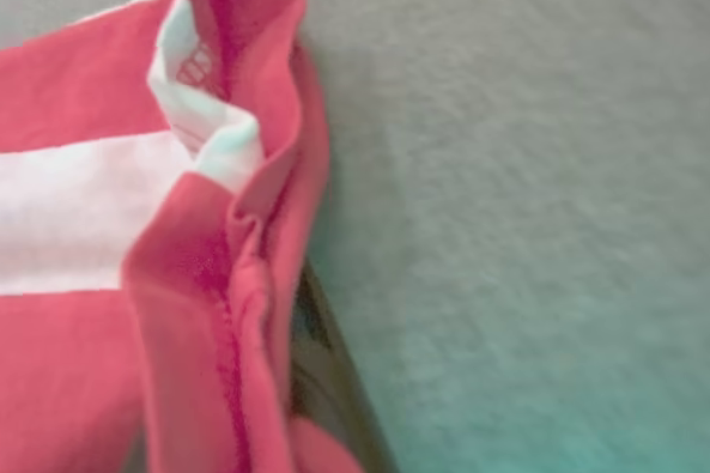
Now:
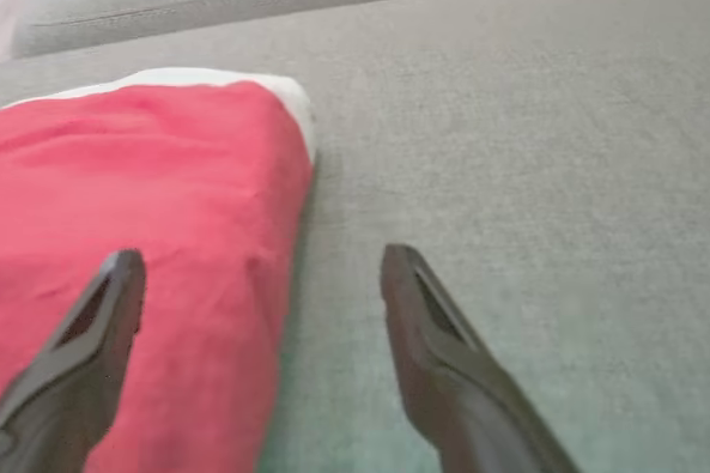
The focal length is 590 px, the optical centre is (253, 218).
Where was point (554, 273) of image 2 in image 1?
[535, 369]
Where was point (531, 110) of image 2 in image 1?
[435, 9]
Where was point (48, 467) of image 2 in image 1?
on the gripper
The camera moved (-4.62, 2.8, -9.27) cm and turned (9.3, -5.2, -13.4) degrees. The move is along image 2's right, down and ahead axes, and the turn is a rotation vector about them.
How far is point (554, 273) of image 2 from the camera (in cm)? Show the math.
In image 1: (535, 369)
Lens distortion: small
Corrected for the turn = (535, 369) rotated by (-9.3, 5.2, 13.4) degrees = (565, 563)
Parallax in y = 563 - 273 = 290 px
Pixels from centre = 563 - 218 = 345 px
Depth = (focal length × move down - pixels from centre × move ahead) / parallax = (590 × 2.8 - 345 × (-9.27)) / 290 = (1652 - (-3198.15)) / 290 = 4850.15 / 290 = 16.7 cm
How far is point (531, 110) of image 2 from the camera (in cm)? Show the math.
In image 1: (435, 9)
Lens distortion: small
Corrected for the turn = (435, 9) rotated by (-9.3, 5.2, 13.4) degrees = (520, 159)
Parallax in y = 159 - 110 = 49 px
Pixels from centre = 159 - 218 = -59 px
Depth = (focal length × move down - pixels from centre × move ahead) / parallax = (590 × 2.8 - (-59) × (-9.27)) / 49 = (1652 - 546.93) / 49 = 1105.07 / 49 = 22.6 cm
